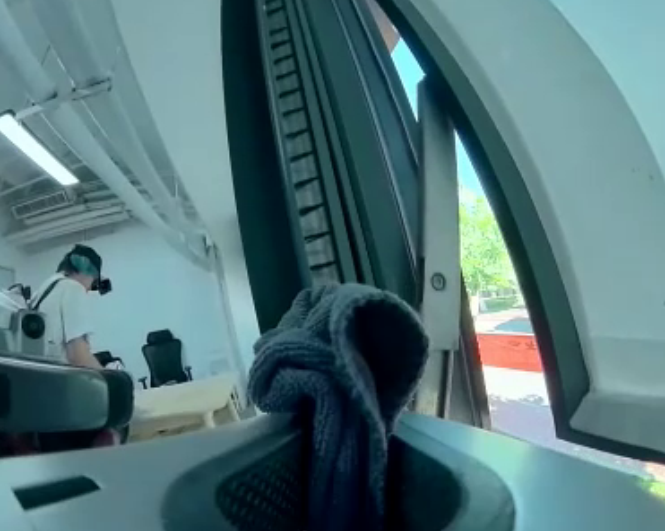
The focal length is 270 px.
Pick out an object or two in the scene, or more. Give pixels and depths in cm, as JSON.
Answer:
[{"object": "dark blue-grey cloth", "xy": [341, 417], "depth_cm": 7.4}]

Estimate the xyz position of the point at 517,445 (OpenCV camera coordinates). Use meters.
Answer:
(0.052, 0.051, 0.057)

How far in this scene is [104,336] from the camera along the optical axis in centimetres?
293.7

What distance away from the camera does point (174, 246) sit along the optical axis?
2.726m

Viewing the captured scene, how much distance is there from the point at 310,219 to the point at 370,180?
0.043 m

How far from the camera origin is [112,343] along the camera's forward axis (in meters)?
2.946

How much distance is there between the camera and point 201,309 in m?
3.289

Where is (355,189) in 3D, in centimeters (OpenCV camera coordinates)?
(1.2, -4.0, 13.9)

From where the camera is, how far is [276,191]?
0.520 ft

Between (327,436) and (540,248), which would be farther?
(540,248)

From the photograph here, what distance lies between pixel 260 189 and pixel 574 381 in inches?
10.34

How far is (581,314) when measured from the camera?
154mm

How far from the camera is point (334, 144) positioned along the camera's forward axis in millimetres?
141

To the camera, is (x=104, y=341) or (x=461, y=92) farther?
(x=104, y=341)

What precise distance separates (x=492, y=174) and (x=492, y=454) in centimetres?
16.7

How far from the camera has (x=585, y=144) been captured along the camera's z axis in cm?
12.9

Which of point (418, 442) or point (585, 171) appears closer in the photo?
point (418, 442)

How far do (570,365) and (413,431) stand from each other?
0.170 meters
